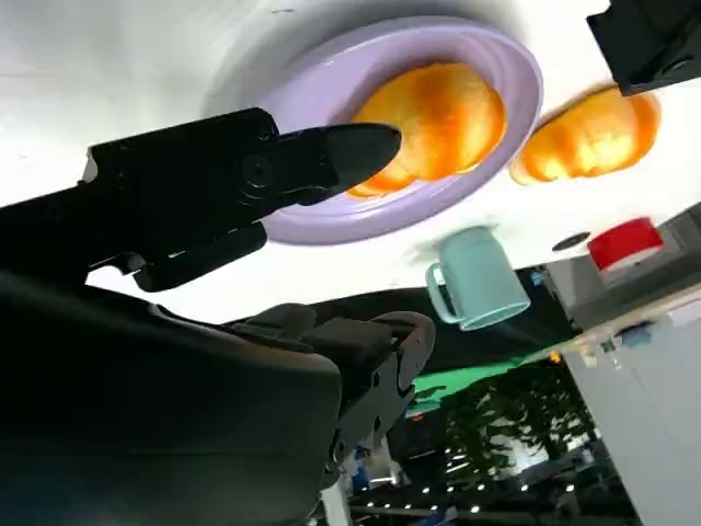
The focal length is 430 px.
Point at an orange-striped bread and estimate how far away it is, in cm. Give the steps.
Pixel: (433, 115)
Edge pixels: (403, 74), (434, 181)
Span in pixels = √((434 - 403)² + (181 - 74)²) = 111 px
True span ≈ 5.8 cm
Distance from the camera = focal length × true span / span in pixels = 430 × 5.8 / 111 = 22.5 cm
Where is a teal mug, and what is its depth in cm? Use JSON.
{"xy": [472, 274], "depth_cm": 44.7}
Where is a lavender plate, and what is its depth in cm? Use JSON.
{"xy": [516, 78], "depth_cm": 23.3}
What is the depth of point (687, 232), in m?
1.677
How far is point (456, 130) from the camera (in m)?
0.215
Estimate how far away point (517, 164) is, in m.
0.332
